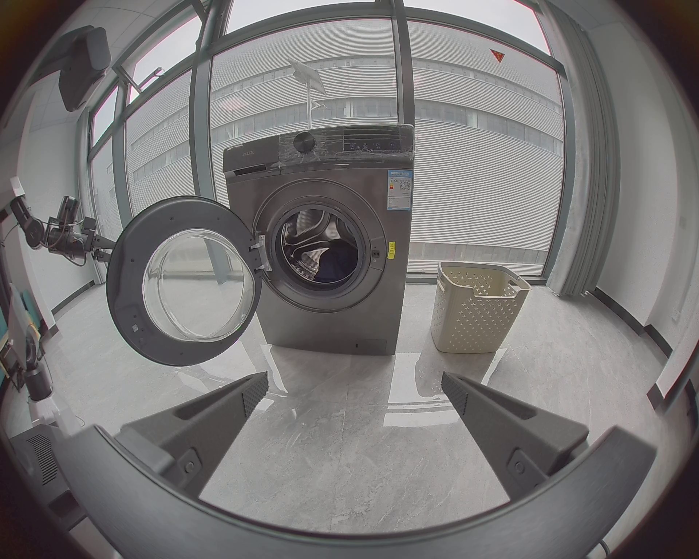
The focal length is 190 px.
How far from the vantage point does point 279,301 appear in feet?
2.307

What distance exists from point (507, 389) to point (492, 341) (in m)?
0.221

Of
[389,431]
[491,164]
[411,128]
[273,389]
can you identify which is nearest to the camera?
[411,128]

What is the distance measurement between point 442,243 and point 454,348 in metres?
0.790

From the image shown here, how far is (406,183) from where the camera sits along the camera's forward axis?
47.1cm

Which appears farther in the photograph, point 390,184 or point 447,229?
point 447,229

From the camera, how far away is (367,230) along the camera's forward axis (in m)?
0.550

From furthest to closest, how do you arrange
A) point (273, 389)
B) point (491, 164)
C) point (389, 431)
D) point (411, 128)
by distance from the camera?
1. point (491, 164)
2. point (273, 389)
3. point (389, 431)
4. point (411, 128)

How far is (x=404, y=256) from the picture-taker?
0.565m

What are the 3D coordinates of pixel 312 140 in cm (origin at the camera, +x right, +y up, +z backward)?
(-10.2, 37.1, -43.2)

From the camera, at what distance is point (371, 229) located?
1.792 feet

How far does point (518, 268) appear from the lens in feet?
4.253

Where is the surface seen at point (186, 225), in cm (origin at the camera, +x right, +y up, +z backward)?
(-41.5, 13.5, -37.6)

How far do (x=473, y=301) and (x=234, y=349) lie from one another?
1077mm

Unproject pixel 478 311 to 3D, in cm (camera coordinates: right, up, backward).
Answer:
(49.8, -12.8, -64.4)

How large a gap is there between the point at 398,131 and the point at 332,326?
67.8cm

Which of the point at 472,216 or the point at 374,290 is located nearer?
the point at 374,290

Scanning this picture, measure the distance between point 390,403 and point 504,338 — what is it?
0.586 m

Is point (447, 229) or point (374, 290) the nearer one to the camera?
point (374, 290)

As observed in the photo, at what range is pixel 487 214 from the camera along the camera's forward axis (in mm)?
1127

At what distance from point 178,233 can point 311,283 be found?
1.536 feet

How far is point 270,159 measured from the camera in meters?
0.465

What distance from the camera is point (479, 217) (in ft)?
3.752
